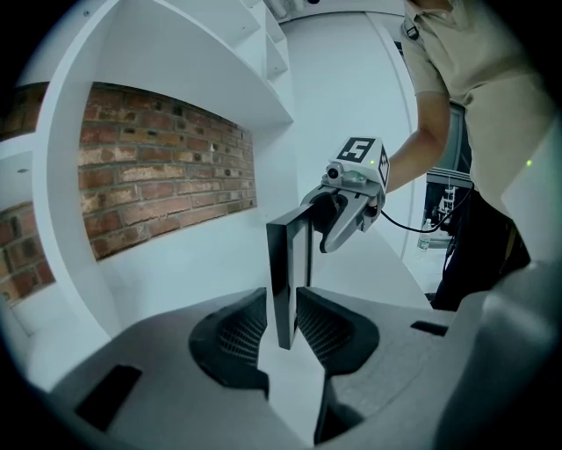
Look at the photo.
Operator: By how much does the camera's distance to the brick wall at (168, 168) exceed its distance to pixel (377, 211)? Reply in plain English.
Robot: Measured from the camera, the brick wall at (168, 168) sits behind pixel (377, 211) by 15.5cm.
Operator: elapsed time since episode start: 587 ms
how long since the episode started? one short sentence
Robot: It's been 587 ms since the episode started.
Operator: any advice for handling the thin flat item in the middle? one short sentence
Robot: Grip it gently by its flat faces and keep it upright so it doesn't twist or slip.
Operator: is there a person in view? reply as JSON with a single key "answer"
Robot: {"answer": "yes"}
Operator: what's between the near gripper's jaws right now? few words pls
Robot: a thin, flat dark-edged object
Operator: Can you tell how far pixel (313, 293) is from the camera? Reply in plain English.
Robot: The camera sees pixel (313, 293) at a depth of 9.6cm.
